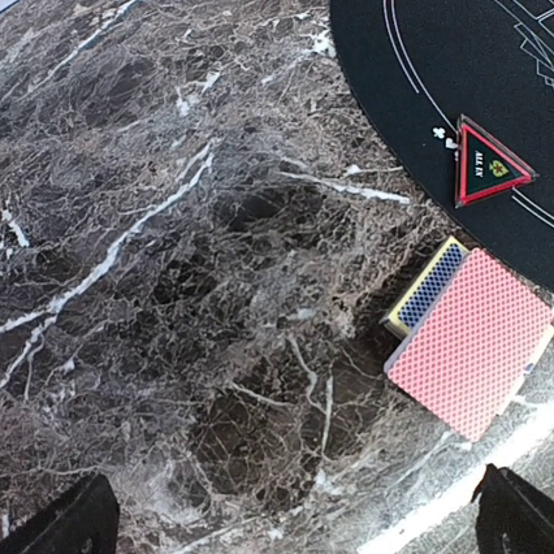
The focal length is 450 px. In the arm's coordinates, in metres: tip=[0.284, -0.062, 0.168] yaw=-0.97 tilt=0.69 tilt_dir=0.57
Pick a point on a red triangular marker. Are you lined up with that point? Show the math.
Red triangular marker: pixel (489, 168)
Where the gripper would land if it went straight down: (290, 436)
Error right in the image ≈ 0.140 m
Error up in the image ≈ 0.165 m
Image right, in the arm's axes = (cos(yaw), sin(yaw)) = (cos(-0.97), sin(-0.97)) = (0.565, -0.825)
Image up, in the arm's axes = (-sin(yaw), cos(yaw)) = (0.825, 0.565)
Move = error right × image right + error up × image up = 0.140 × (0.565, -0.825) + 0.165 × (0.825, 0.565) = (0.215, -0.022) m
Target = tip + move = (0.284, -0.062) + (0.215, -0.022) = (0.499, -0.084) m
Length of the move = √(0.215² + (-0.022)²) = 0.216 m
Lined up (within 0.02 m)? 0.216 ≥ 0.02, so no
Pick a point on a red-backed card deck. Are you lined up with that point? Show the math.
Red-backed card deck: pixel (461, 362)
Where the gripper would land if it went straight down: (290, 436)
Error right in the image ≈ 0.091 m
Error up in the image ≈ 0.037 m
Image right, in the arm's axes = (cos(yaw), sin(yaw)) = (cos(-0.97), sin(-0.97)) = (0.565, -0.825)
Image up, in the arm's axes = (-sin(yaw), cos(yaw)) = (0.825, 0.565)
Move = error right × image right + error up × image up = 0.091 × (0.565, -0.825) + 0.037 × (0.825, 0.565) = (0.082, -0.054) m
Target = tip + move = (0.284, -0.062) + (0.082, -0.054) = (0.366, -0.116) m
Length of the move = √(0.082² + (-0.054)²) = 0.098 m
Lined up (within 0.02 m)? 0.098 ≥ 0.02, so no
